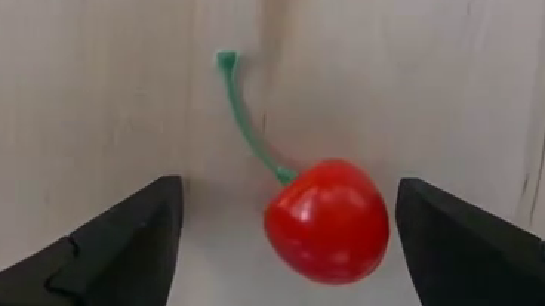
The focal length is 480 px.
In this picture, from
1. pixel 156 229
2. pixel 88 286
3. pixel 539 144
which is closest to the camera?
pixel 88 286

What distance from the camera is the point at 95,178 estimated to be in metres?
0.105

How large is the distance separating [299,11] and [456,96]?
0.047 meters

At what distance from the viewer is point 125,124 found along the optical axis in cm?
10.4

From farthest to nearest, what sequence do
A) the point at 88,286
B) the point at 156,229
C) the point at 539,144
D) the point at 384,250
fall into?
1. the point at 539,144
2. the point at 384,250
3. the point at 156,229
4. the point at 88,286

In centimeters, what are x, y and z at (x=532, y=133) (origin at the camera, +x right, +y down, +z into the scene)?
(6.9, -0.5, 13.0)

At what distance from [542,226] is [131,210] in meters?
0.115

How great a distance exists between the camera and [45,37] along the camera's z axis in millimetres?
96

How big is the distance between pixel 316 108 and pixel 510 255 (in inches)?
2.13

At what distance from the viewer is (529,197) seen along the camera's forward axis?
135 millimetres

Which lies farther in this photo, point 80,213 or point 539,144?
point 539,144

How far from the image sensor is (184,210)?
0.112 metres

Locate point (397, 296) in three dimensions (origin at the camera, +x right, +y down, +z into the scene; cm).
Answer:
(3.3, 3.8, 13.2)

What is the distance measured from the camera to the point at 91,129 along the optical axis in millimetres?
103

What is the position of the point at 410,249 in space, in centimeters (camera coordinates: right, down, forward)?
(2.9, 2.0, 10.2)

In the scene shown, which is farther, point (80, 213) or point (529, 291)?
point (80, 213)

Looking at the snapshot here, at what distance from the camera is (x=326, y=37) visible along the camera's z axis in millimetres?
110

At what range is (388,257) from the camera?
12.8 centimetres

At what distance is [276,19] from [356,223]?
0.156ft

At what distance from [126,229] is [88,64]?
41 mm

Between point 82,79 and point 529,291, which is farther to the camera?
point 82,79

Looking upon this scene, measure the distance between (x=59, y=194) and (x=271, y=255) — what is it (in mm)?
52

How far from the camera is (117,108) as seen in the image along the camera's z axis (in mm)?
103
